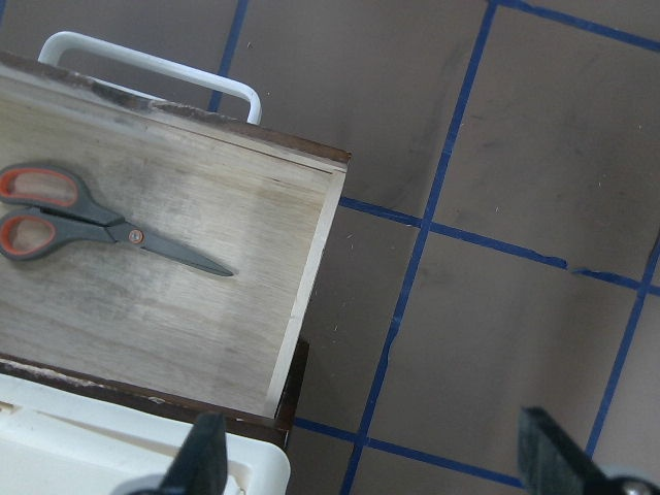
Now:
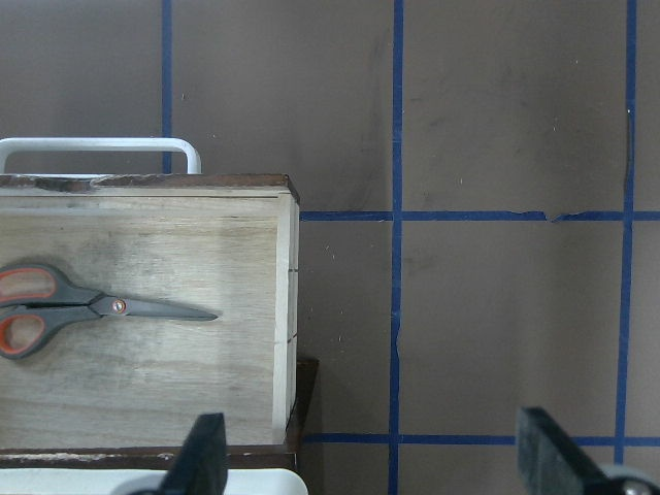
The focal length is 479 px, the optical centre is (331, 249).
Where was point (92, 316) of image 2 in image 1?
[106, 238]
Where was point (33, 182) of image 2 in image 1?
[90, 85]
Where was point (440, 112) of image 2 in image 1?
[496, 136]
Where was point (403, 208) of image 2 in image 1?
[434, 219]
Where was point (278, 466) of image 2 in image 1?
[268, 440]
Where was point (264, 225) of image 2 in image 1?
[304, 197]
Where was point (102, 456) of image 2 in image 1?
[91, 384]
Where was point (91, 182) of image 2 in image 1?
[150, 102]
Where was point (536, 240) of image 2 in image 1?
[551, 287]
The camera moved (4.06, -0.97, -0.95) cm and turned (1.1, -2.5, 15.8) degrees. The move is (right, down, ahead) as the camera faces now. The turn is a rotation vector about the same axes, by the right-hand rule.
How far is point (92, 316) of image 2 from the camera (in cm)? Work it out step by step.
Match in image 1: (106, 238)
Lens distortion: small
Corrected for the turn = (106, 238) rotated by (-1.1, 2.5, -15.8) degrees = (137, 305)
Disparity in x = 137 - 92 = 45 px
Pixels from centre = 137 - 331 = -194 px
Depth = (focal length * move right - pixels from centre * move ahead) / disparity = (479 * 4.06 - (-194) * (-0.95)) / 45 = (1944.74 - 184.3) / 45 = 1760.44 / 45 = 39.1 cm
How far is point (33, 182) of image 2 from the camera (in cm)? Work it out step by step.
Match in image 1: (90, 85)
Lens distortion: small
Corrected for the turn = (90, 85) rotated by (-1.1, 2.5, -15.8) degrees = (84, 165)
Disparity in x = 84 - 33 = 51 px
Pixels from centre = 84 - 331 = -247 px
Depth = (focal length * move right - pixels from centre * move ahead) / disparity = (479 * 4.06 - (-247) * (-0.95)) / 51 = (1944.74 - 234.65) / 51 = 1710.09 / 51 = 33.5 cm
